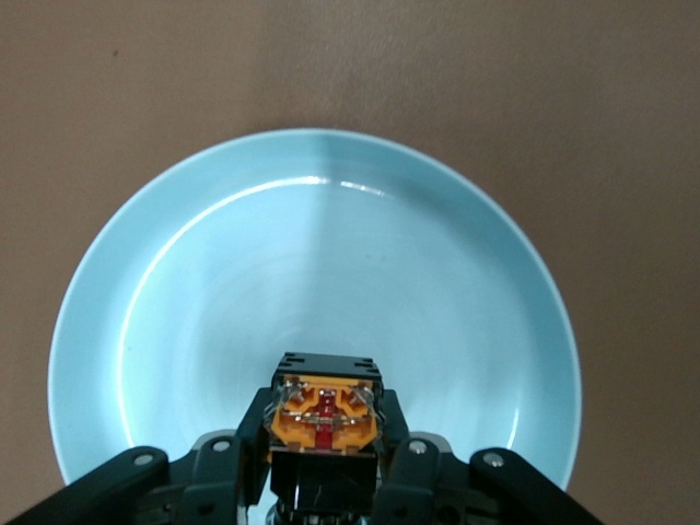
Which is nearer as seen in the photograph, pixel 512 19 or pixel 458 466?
pixel 458 466

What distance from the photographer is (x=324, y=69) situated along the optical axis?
0.537ft

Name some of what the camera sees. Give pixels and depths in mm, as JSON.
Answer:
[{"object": "orange switch", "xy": [324, 406], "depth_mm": 130}]

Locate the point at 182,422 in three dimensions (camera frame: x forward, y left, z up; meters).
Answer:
(0.162, 0.066, -0.060)

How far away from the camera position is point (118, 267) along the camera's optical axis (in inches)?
6.14

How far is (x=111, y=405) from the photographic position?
161 millimetres

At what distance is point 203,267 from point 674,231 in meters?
0.179

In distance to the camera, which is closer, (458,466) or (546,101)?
(458,466)

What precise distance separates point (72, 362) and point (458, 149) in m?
0.166

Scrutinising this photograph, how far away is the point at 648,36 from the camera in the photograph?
158 mm

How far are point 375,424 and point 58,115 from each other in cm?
17.1

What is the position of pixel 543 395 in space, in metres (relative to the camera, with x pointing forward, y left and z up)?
(0.152, -0.069, -0.046)

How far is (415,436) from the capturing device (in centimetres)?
12.8

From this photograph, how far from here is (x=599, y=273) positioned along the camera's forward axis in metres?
0.162

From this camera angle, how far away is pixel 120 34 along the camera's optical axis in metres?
0.166

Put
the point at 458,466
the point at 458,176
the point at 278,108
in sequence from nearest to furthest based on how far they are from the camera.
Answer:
the point at 458,466 → the point at 458,176 → the point at 278,108

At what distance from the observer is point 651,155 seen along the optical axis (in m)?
0.159

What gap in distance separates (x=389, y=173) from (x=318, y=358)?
7.1 centimetres
